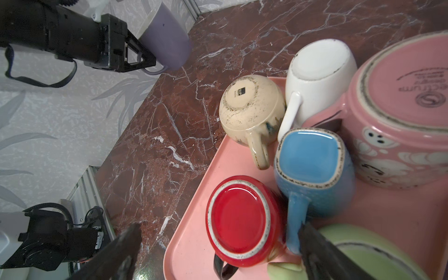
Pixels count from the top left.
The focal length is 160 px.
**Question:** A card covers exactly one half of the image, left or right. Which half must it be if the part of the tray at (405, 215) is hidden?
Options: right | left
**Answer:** right

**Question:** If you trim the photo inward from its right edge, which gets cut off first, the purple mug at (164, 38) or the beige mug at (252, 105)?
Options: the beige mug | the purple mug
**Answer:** the beige mug

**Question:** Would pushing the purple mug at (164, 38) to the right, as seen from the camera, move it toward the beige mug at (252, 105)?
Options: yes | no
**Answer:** yes

